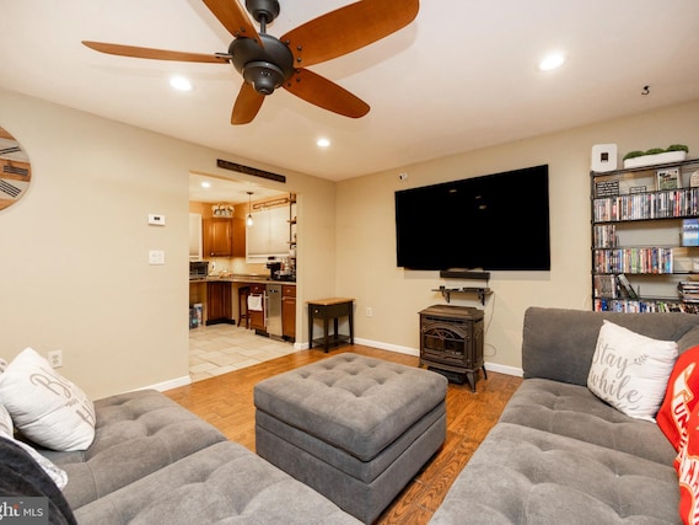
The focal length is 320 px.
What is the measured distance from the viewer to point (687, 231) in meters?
2.38

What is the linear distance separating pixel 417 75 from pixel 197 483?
96.7 inches

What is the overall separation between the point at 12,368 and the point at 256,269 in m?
5.61

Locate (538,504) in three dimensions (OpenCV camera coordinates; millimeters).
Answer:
(528, 675, 884)

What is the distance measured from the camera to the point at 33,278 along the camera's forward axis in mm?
2502

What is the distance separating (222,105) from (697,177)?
3715 mm

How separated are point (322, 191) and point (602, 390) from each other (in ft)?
13.3

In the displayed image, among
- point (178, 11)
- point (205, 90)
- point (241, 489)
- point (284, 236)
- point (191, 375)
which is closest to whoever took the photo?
point (241, 489)

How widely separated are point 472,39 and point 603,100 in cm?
144

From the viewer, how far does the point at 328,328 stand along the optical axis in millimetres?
4769

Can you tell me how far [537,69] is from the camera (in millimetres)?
2087

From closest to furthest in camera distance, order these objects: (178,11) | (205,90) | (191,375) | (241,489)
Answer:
(241,489)
(178,11)
(205,90)
(191,375)

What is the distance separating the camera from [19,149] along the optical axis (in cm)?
242

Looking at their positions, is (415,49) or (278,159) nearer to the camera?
(415,49)

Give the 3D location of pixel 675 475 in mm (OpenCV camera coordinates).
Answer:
(1032, 674, 996)

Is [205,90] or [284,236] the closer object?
[205,90]

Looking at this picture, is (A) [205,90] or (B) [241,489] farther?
(A) [205,90]

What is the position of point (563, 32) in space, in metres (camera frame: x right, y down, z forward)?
(1.18, -1.27, 1.75)

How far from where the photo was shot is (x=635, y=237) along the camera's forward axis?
2.74 metres

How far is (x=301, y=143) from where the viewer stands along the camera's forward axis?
338cm

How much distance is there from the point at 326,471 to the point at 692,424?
137 cm

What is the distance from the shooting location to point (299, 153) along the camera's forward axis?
3.69 metres

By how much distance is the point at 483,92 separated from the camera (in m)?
2.38
